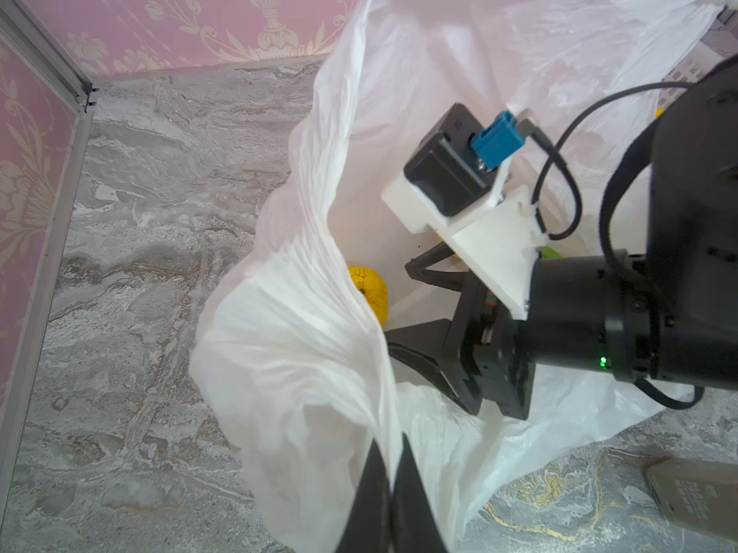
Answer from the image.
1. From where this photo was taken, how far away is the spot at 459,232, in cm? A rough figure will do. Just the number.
14
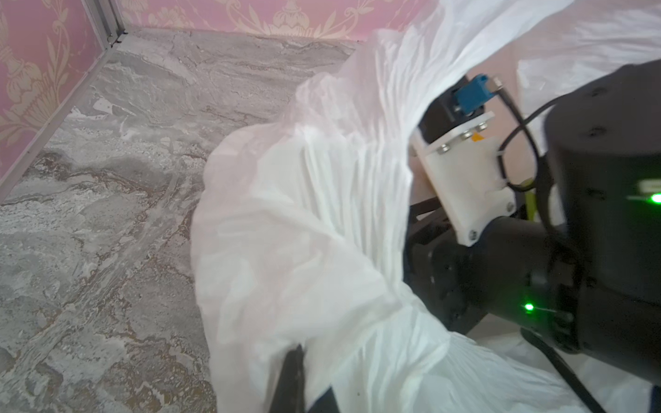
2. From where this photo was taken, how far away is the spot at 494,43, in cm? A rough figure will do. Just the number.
13
